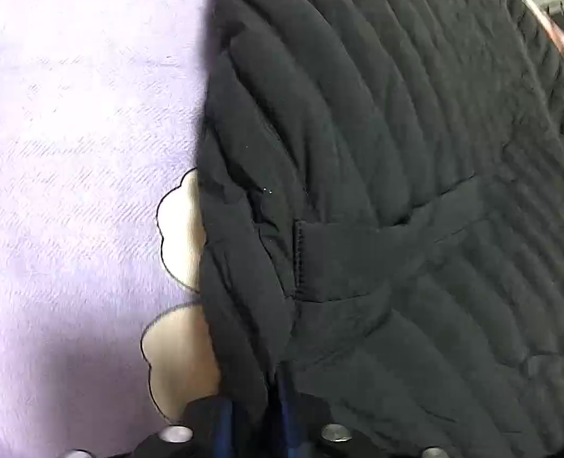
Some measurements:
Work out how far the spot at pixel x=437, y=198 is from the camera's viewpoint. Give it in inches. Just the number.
6.4
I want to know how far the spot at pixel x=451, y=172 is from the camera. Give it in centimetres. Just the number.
17.0
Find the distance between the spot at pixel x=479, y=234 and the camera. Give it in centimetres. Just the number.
17.9
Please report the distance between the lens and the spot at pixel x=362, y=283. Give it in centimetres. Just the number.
13.0
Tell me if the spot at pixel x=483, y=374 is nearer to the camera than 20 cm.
yes
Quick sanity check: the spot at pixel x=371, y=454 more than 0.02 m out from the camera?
yes
